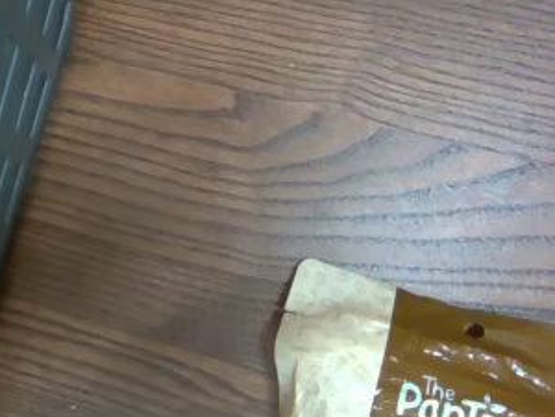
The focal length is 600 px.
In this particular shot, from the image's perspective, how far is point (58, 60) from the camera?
0.259 meters

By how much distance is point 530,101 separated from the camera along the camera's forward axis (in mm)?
288

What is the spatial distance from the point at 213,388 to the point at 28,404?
91mm

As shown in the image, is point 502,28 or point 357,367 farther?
point 502,28

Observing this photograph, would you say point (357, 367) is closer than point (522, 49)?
Yes

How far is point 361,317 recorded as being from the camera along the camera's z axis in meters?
0.265

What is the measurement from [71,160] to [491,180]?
0.623 ft

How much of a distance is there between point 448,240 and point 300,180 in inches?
2.74

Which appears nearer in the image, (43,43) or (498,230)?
(43,43)

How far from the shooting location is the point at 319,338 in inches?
10.07

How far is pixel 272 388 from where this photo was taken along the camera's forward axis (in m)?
0.276

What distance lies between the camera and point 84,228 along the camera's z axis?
0.275m

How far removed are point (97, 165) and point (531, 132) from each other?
19.4 cm

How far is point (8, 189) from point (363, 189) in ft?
0.515

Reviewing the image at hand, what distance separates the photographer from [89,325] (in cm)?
27.3

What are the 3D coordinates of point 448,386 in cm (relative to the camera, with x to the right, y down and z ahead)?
(6.6, 7.0, 24.9)

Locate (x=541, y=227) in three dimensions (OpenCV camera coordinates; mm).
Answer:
(112, 9, 285)

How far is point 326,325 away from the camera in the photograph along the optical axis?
260mm

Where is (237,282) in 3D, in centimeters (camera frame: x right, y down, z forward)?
(-1.9, 3.4, 27.8)

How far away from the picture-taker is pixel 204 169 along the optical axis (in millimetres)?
280
